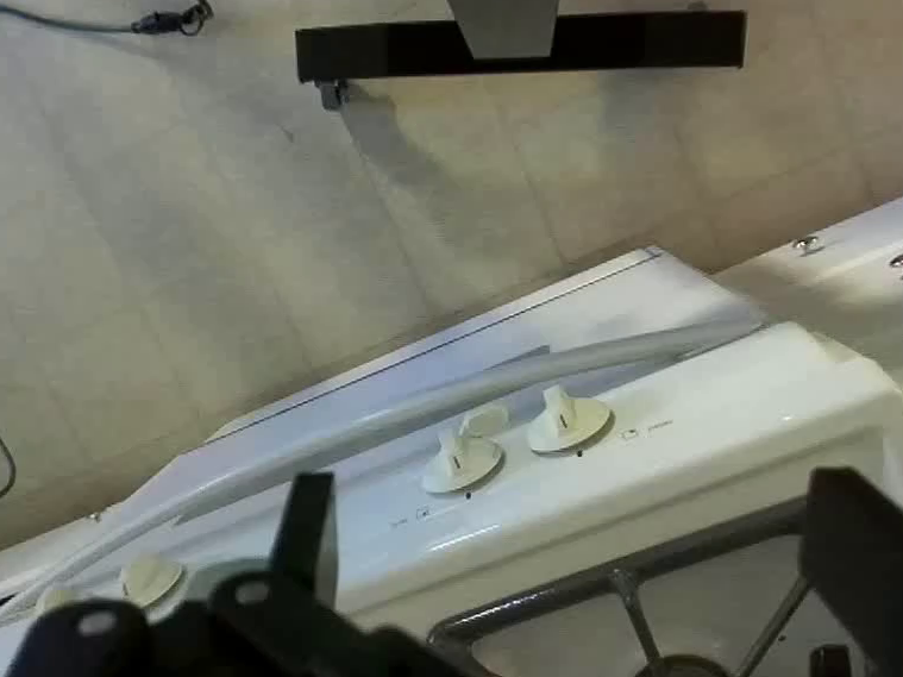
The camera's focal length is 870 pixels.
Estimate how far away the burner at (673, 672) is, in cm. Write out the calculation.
Actual span ≈ 5.4 cm
Edges: (639, 672), (727, 672)
Apparent span = 727 − 639 = 88 px
Distance = focal length × actual span ÷ apparent span = 870 × 5.4 ÷ 88 = 53.4 cm
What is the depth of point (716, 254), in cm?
134.6
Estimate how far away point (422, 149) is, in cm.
137.6
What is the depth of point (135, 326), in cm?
153.3
